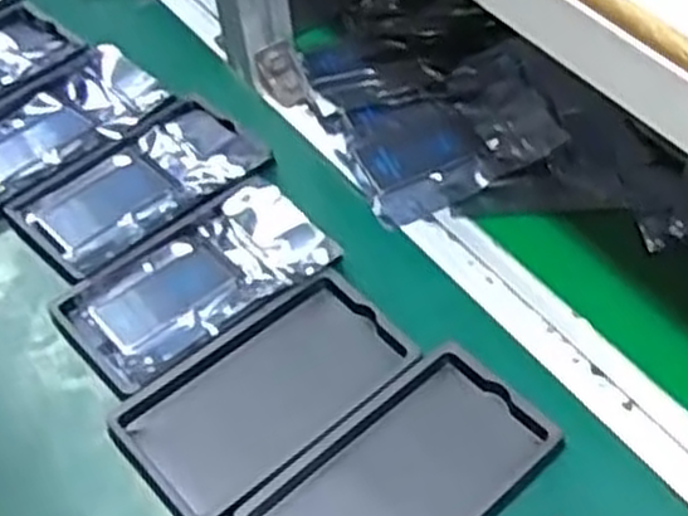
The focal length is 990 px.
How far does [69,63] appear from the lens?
0.767 metres

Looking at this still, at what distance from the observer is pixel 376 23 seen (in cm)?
79.6

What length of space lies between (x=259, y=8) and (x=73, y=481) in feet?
1.189

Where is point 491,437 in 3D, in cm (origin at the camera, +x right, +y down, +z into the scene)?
(8.0, 9.7, 53.3)

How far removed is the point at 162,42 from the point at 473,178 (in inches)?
11.79

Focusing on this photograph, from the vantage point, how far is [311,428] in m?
0.546

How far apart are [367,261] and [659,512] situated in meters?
0.233

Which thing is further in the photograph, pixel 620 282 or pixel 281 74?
pixel 281 74

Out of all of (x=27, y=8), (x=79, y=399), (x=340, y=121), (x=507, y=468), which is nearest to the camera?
(x=507, y=468)

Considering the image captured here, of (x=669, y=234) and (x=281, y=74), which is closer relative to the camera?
(x=669, y=234)

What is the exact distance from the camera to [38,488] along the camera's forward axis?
0.557 meters

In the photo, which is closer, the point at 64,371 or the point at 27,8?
the point at 64,371

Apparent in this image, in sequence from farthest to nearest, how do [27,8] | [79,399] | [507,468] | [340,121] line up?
[27,8] > [340,121] > [79,399] > [507,468]

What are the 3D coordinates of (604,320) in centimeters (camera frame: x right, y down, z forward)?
(16.8, 4.0, 62.6)

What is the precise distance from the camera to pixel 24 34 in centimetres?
79.6

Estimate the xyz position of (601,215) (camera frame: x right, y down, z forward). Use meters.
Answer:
(0.172, -0.028, 0.648)

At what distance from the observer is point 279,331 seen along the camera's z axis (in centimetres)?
60.4

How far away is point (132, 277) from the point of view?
25.13 inches

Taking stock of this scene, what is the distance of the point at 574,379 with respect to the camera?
1.888 feet

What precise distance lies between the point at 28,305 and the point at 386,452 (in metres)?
0.245

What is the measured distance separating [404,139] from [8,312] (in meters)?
0.283

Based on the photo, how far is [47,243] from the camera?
0.667 meters

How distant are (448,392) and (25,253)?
294mm
